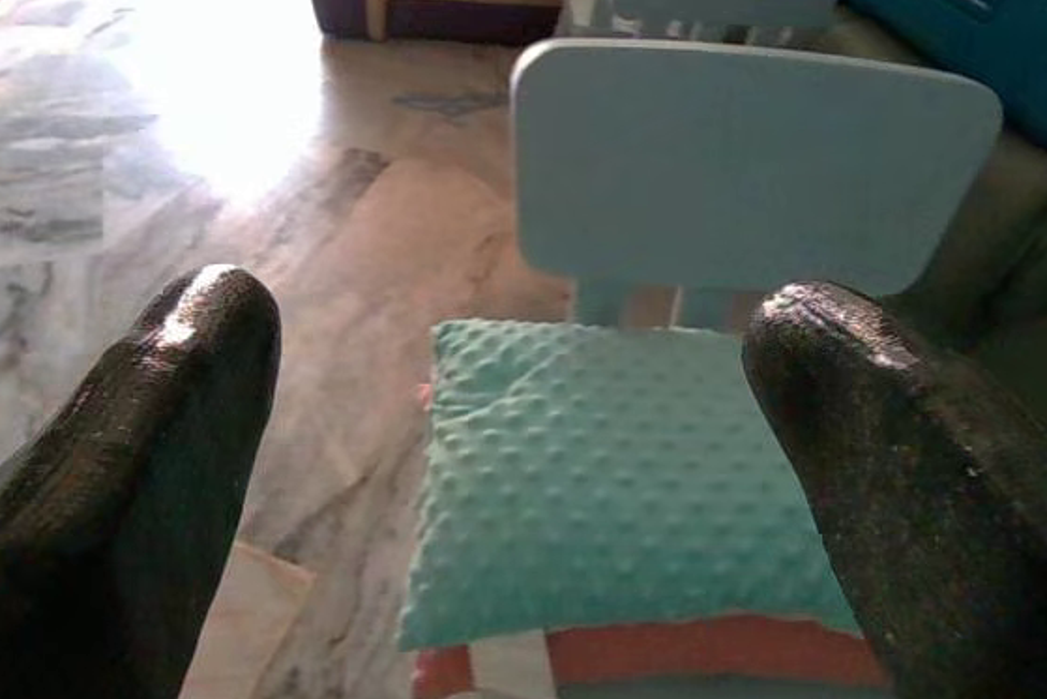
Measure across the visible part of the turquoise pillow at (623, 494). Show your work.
Actual span ~ 21.3 cm
Edge pixels: (618, 330), (628, 622)
Apparent span = sqrt((628 - 618)**2 + (622 - 330)**2) = 292 px
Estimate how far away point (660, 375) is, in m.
0.55
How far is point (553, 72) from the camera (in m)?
0.54
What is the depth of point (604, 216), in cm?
59.7
